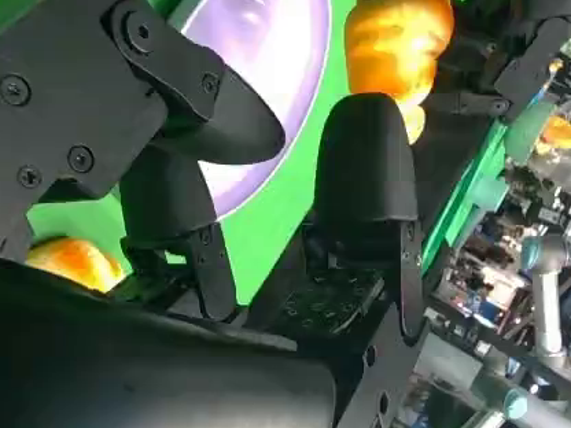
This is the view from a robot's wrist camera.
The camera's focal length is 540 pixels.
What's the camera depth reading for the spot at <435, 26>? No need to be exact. 220 millimetres.
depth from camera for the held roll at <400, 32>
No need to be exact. 218 millimetres.
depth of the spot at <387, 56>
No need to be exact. 220 millimetres.
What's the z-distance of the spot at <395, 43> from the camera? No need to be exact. 219 millimetres.
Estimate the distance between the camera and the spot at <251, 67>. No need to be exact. 337 millimetres.
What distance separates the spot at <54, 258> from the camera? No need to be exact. 270 millimetres.
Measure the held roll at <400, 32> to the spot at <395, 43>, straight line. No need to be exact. 5 millimetres.
